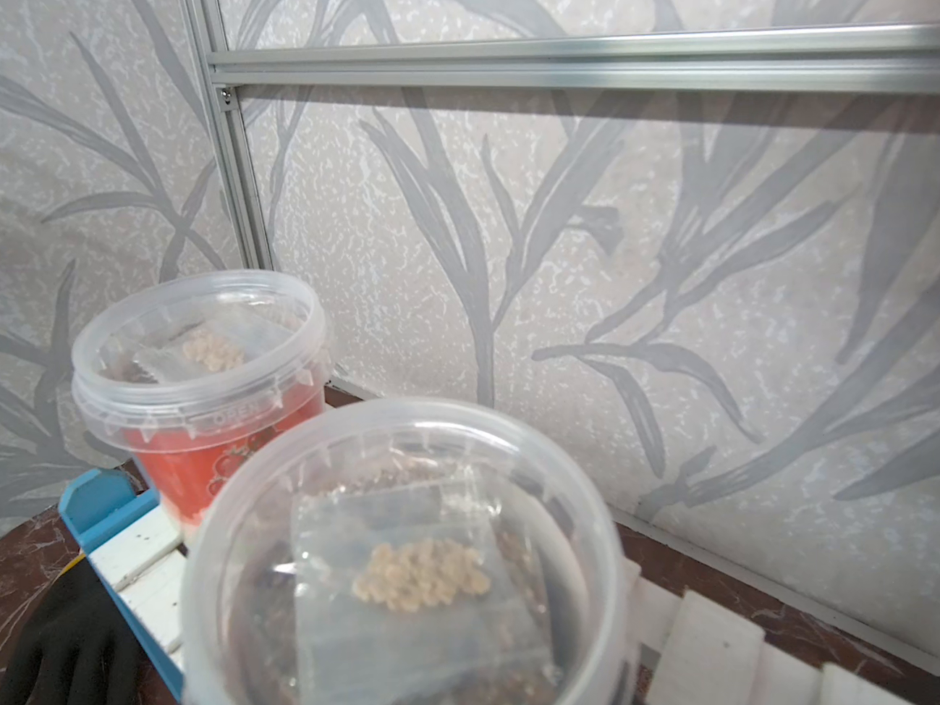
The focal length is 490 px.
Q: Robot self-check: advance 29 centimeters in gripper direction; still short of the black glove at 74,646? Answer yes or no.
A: no
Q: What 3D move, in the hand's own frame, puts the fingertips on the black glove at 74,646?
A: left 28.1 centimeters; down 27.3 centimeters; forward 21.1 centimeters
